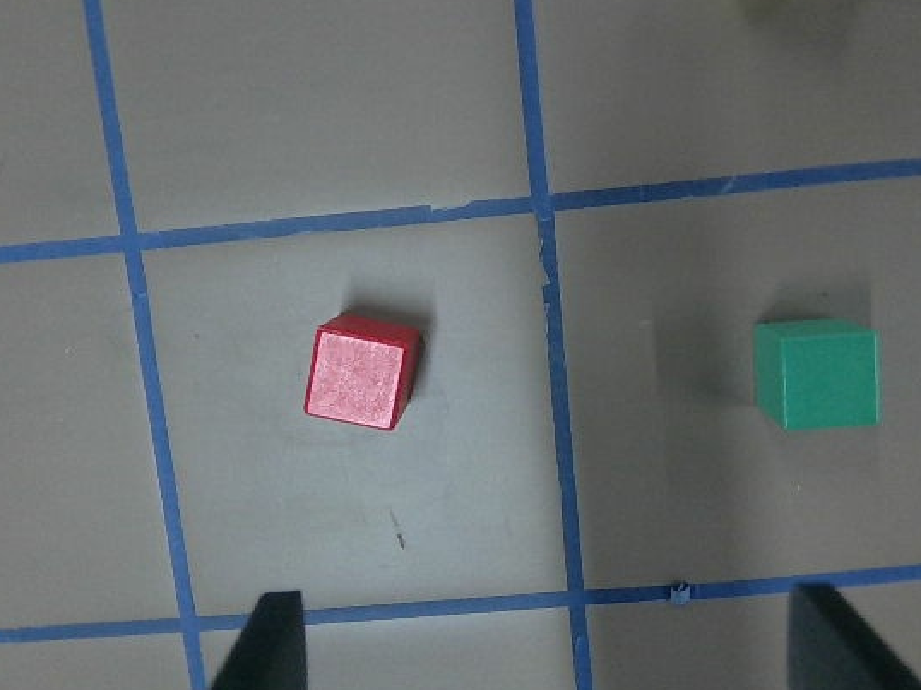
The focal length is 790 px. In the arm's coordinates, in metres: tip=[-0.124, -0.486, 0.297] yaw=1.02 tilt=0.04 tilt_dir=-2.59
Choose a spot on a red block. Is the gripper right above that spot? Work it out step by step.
Red block: pixel (365, 358)
Spot straight below the gripper: (524, 369)
Gap right in the picture ≈ -0.083 m
Gap up in the picture ≈ 0.015 m
Picture right, in the arm's axes = (cos(yaw), sin(yaw)) = (cos(1.02), sin(1.02)) = (0.523, 0.852)
Picture up, in the arm's axes = (-sin(yaw), cos(yaw)) = (-0.852, 0.523)
Move = gap right × picture right + gap up × picture up = -0.083 × (0.523, 0.852) + 0.015 × (-0.852, 0.523) = (-0.056, -0.063) m
New position = tip + move = (-0.124, -0.486) + (-0.056, -0.063) = (-0.180, -0.549) m
Distance to move = √((-0.056)² + (-0.063)²) = 0.084 m
Lined up (within 0.02 m)? 0.084 ≥ 0.02, so no
